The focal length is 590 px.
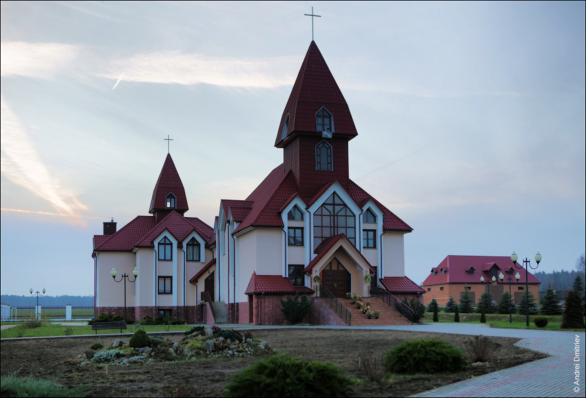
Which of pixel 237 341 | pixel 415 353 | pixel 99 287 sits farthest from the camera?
pixel 99 287

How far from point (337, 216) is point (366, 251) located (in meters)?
3.12

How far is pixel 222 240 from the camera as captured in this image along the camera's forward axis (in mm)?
43531

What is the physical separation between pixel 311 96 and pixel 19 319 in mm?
41123

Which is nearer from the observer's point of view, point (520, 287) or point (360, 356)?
point (360, 356)

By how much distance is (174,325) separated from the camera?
37.9m

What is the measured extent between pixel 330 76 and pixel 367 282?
562 inches

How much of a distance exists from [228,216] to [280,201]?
5.67 m

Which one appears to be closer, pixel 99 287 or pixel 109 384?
pixel 109 384

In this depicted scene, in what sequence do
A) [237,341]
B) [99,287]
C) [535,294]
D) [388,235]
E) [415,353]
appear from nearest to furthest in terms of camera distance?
[415,353], [237,341], [388,235], [99,287], [535,294]

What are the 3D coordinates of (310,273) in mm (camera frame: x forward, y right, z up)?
(34875, 1019, -4405)

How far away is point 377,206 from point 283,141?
7.65m

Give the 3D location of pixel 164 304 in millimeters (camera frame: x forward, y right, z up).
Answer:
(46188, -10043, -8213)

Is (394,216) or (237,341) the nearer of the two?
(237,341)

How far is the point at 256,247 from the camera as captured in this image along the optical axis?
3547cm

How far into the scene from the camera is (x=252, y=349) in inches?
710

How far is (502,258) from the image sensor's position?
77.6 meters

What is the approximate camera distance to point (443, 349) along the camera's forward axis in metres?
13.5

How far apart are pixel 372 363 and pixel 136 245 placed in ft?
117

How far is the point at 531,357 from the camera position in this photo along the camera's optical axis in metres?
14.2

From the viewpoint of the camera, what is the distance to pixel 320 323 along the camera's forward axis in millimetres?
32625

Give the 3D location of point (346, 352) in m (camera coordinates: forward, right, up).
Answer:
(17.64, 1.60, -4.57)

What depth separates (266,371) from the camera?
11.1m
